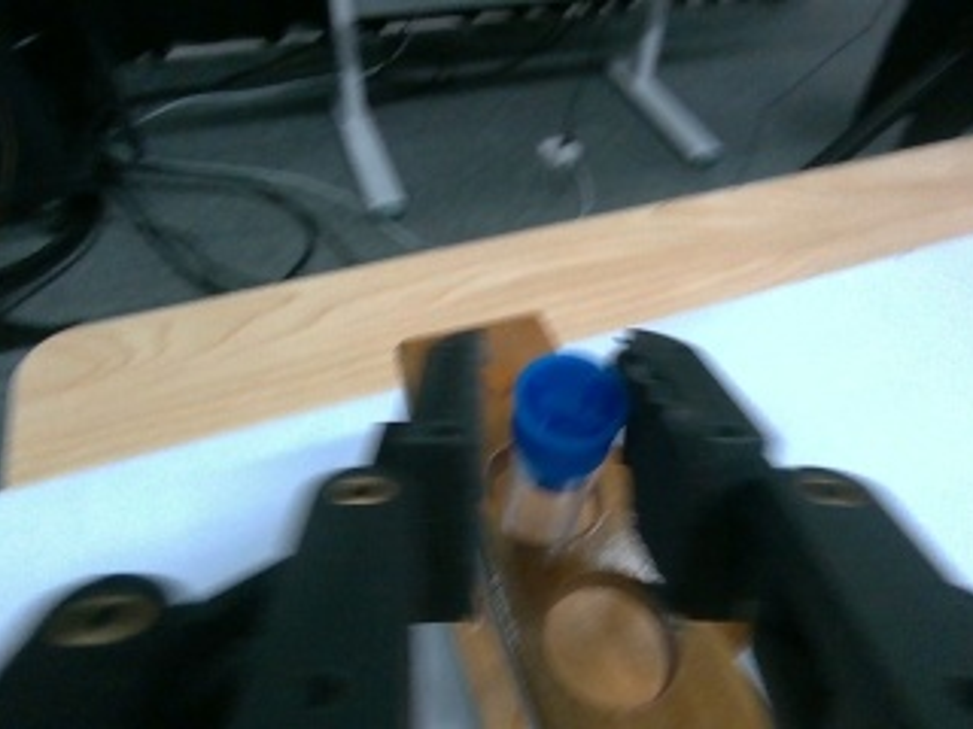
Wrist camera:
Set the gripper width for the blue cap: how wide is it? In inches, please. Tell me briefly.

For the blue cap, the width is 0.6 inches.

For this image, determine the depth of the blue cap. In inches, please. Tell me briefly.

The blue cap appears at a camera distance of 3.4 inches.

